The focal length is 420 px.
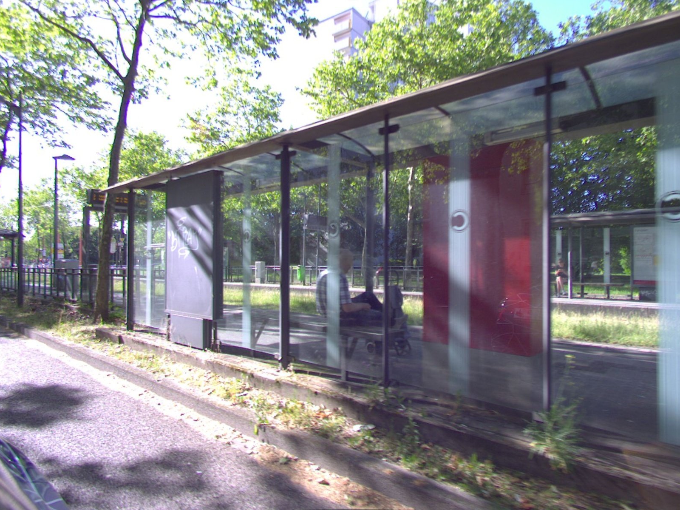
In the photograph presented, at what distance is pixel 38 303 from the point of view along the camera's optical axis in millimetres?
13600

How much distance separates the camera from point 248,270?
16.1 ft

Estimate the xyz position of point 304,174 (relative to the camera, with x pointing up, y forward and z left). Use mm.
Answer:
(1180, 6445, 533)

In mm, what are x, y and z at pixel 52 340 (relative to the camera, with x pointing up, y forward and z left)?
(-1436, 7551, 4988)

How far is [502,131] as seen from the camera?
304cm

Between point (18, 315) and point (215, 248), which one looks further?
point (18, 315)

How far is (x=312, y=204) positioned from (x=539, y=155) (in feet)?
110

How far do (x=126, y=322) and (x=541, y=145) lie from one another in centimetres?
845

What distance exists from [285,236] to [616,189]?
124ft

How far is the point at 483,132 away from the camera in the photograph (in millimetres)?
3016

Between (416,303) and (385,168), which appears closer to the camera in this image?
(385,168)

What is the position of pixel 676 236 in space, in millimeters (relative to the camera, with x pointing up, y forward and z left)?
(100, 2236, -1828)

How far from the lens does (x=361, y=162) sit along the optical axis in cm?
528

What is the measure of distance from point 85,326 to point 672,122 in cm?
954

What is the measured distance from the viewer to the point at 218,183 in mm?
5370

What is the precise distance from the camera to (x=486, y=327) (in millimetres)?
8771

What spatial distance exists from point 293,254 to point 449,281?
69.1 inches

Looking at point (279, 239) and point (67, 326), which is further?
point (67, 326)

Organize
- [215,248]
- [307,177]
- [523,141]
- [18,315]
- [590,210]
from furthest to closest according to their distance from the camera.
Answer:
1. [590,210]
2. [18,315]
3. [307,177]
4. [215,248]
5. [523,141]

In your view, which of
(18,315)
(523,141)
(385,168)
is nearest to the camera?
(523,141)

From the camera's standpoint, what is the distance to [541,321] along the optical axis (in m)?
8.90

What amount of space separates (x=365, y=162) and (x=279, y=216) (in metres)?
1.43

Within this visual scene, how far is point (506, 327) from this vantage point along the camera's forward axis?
8627 millimetres
